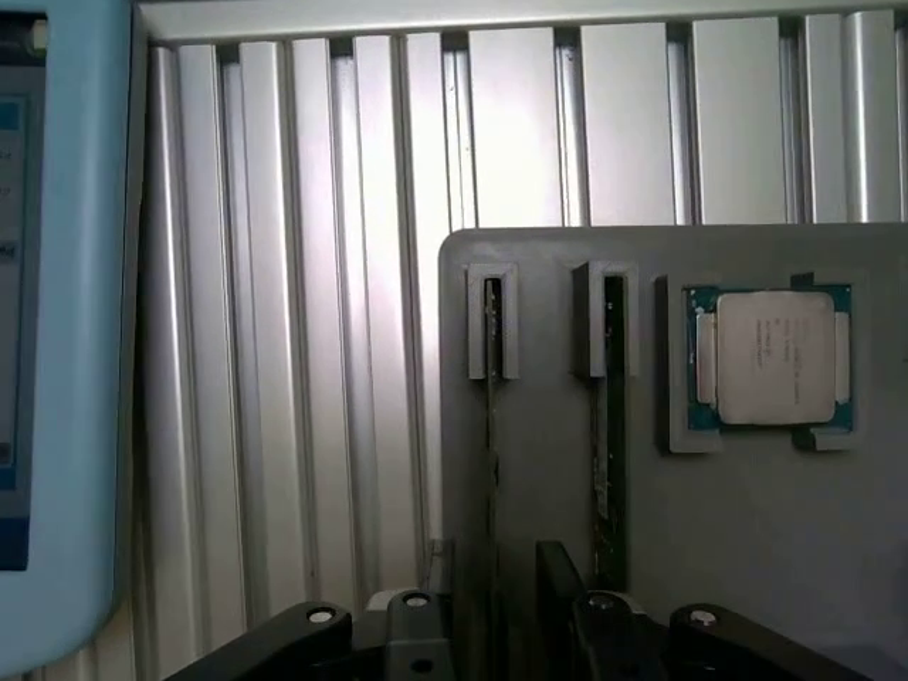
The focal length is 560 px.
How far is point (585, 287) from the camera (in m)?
0.173
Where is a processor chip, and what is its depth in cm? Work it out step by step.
Location: (773, 334)
Opposite edges: (776, 291), (776, 424)
Apparent span = 424 - 291 = 133 px
Physical span ~ 4.2 cm
Depth = focal length * physical span / apparent span = 560 * 4.2 / 133 = 17.7 cm
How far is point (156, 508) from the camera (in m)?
0.196
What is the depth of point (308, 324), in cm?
19.8
